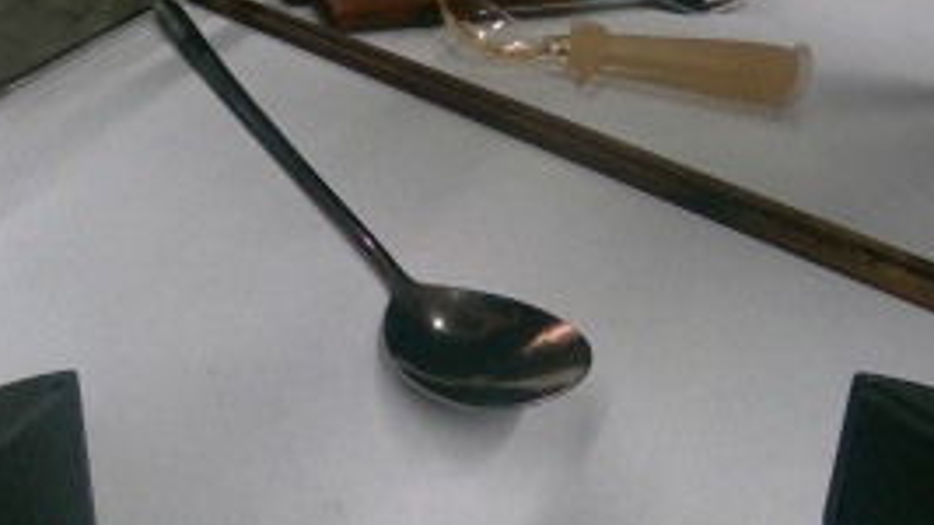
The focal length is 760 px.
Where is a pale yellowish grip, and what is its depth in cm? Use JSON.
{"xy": [757, 75], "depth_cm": 25.1}
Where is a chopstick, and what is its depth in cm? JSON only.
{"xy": [911, 278], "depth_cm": 20.6}
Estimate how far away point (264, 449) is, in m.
0.150
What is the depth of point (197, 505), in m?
0.140
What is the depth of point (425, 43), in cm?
25.3
